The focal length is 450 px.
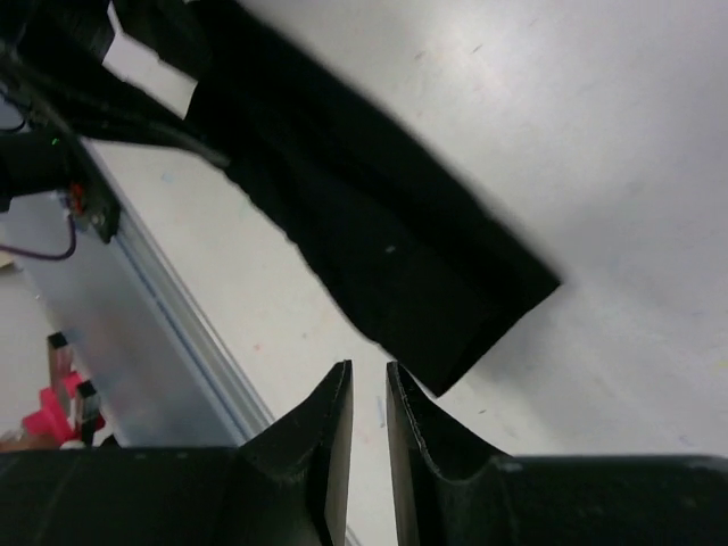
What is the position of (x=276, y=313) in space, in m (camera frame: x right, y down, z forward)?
(-0.072, 0.025, 0.333)

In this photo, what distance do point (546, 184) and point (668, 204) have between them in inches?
1.64

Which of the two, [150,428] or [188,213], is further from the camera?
[150,428]

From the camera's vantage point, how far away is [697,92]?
0.134 meters

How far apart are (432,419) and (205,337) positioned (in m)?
0.372

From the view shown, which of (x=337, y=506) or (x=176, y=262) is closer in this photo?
(x=337, y=506)

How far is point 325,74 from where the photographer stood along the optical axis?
0.727 ft

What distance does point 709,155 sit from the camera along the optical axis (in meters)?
0.137

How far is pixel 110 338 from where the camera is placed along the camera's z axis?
620 millimetres

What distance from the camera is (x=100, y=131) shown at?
0.727ft

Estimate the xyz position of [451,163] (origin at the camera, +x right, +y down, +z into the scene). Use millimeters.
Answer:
(34, -51, 197)

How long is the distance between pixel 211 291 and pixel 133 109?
213mm

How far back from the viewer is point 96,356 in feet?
2.332

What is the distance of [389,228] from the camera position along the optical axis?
21.5 cm

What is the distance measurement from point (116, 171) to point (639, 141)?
45.0cm

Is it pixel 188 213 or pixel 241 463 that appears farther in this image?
pixel 188 213

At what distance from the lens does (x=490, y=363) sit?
8.66 inches

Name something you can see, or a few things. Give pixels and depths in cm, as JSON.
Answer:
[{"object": "black underwear", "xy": [375, 239], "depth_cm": 22.1}]
